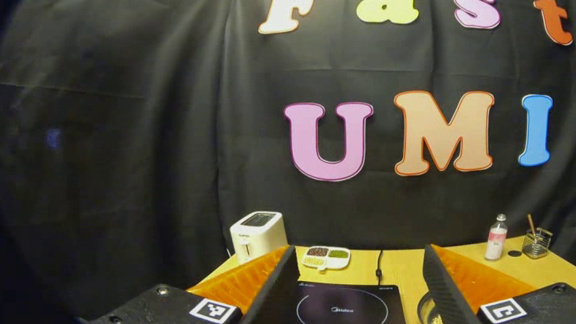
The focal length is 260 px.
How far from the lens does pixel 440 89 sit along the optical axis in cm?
66.2

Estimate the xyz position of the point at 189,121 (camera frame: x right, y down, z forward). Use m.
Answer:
(-0.366, -0.151, 0.873)

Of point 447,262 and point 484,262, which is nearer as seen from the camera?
point 447,262

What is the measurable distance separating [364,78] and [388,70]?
87 millimetres

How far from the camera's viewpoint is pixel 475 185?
67.0cm

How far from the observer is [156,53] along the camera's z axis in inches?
29.04

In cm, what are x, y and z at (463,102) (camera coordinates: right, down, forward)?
(53.7, -20.7, 63.5)

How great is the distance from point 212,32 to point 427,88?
86.1cm

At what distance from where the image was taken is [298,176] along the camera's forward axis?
34.18 inches

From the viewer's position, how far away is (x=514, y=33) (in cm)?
52.6

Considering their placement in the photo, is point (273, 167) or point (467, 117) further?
point (273, 167)

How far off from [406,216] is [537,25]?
1002mm

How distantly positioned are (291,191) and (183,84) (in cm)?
57.9

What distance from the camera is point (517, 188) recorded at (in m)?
0.619

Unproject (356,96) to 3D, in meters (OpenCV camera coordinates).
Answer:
(0.212, -0.239, 0.765)

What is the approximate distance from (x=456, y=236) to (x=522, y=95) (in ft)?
2.050

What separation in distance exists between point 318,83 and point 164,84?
54.3cm

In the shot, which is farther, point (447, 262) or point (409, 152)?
point (409, 152)

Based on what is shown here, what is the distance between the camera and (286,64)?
84.5 centimetres

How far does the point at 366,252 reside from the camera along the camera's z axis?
79.5cm

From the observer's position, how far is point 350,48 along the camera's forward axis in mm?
757
